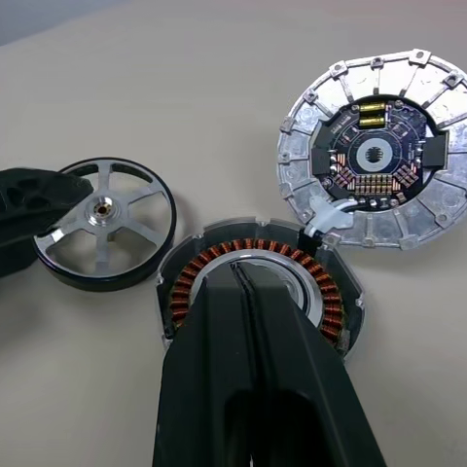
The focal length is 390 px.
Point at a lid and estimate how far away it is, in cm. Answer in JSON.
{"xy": [386, 145], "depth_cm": 17.4}
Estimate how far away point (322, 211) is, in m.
0.185
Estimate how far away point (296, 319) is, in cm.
6.8
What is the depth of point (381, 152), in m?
0.175
